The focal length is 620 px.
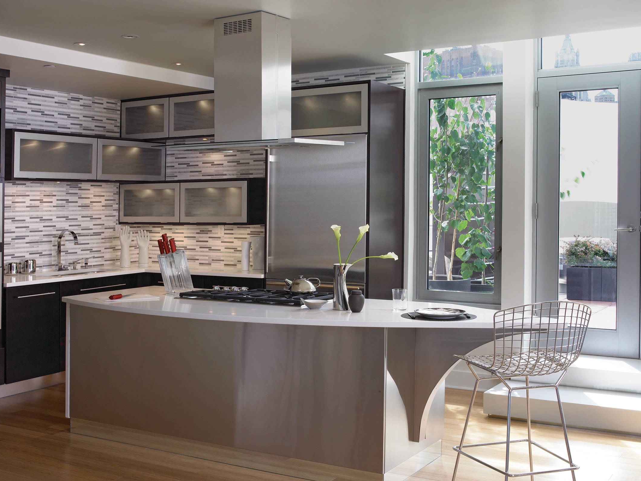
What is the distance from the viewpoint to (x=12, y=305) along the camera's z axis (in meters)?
4.76

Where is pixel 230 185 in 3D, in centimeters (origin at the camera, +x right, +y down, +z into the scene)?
(-81, -50, 561)

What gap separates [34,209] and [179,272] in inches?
90.1

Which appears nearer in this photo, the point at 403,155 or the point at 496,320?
the point at 496,320

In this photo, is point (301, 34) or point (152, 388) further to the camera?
point (301, 34)

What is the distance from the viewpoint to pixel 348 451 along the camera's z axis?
125 inches

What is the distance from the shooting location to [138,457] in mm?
3627

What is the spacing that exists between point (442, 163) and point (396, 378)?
2.66 meters

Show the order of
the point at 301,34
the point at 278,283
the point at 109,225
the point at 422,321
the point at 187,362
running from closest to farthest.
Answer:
the point at 422,321 < the point at 187,362 < the point at 301,34 < the point at 278,283 < the point at 109,225

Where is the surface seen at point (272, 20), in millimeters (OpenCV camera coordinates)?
(-300, -1379, 3895)

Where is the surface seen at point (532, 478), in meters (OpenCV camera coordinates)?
(1.08, 1.22, 3.19)

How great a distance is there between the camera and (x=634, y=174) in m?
4.77

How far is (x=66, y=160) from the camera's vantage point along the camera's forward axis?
5433 millimetres

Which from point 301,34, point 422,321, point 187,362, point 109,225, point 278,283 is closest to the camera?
point 422,321

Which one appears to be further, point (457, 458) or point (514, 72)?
point (514, 72)

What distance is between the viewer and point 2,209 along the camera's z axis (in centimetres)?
481

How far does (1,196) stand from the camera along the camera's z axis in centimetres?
480

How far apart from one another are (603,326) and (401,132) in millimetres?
2267

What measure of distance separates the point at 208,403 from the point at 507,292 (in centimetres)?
265

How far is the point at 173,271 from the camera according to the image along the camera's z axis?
13.2ft

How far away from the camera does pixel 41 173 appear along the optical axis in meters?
5.26

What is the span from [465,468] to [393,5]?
2.73 meters

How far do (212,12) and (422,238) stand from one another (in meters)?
2.65
